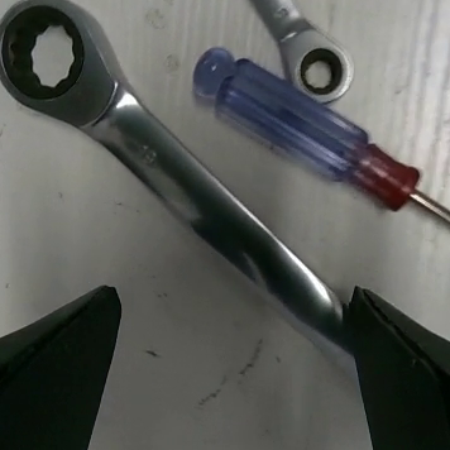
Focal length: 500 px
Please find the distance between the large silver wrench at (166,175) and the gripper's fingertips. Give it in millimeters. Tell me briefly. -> roughly 47 millimetres
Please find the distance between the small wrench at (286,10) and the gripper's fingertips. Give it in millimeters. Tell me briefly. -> roughly 88 millimetres
